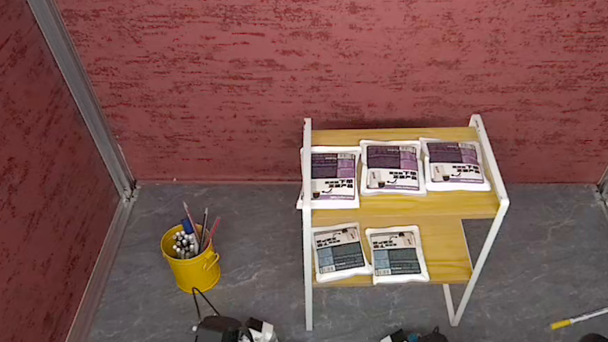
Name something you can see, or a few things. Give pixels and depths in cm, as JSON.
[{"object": "purple coffee bag", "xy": [335, 169], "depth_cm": 77.0}, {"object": "pens in bucket", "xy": [192, 239], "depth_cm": 100.0}]
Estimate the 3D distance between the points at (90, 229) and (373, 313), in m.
0.66
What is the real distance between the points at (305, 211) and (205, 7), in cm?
48.3
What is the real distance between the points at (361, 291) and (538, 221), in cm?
46.2
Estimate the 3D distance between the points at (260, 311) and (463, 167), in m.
0.50
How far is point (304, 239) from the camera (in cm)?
75.8
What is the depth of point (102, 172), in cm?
118.5
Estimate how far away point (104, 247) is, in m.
1.18
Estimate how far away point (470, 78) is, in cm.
104.1
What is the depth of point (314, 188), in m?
0.74
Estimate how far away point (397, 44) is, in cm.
97.9
